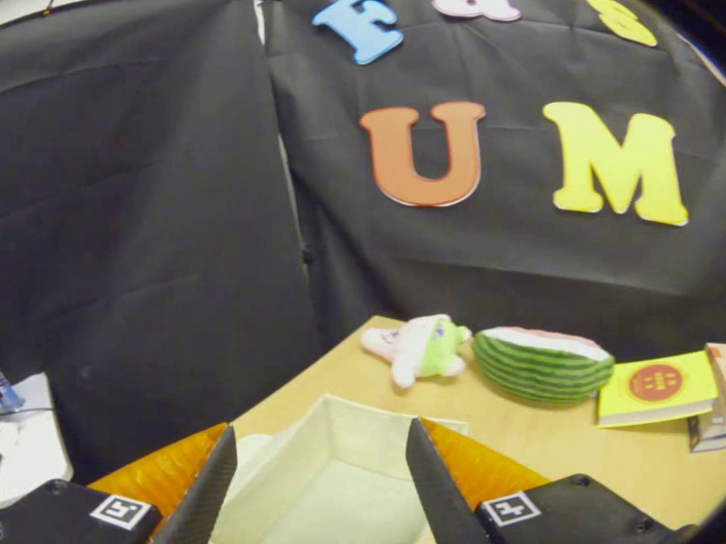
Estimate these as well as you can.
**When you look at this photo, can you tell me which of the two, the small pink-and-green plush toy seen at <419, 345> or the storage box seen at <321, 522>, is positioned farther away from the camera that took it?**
The small pink-and-green plush toy.

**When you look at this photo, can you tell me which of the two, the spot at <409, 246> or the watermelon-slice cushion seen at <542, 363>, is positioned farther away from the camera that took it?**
The spot at <409, 246>.

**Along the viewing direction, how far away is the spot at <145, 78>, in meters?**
Approximately 0.569 meters.

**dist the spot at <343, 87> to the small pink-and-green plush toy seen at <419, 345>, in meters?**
Approximately 0.800 meters.

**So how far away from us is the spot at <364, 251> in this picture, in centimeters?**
Approximately 96.4 centimeters.

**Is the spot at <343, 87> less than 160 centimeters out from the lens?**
Yes.

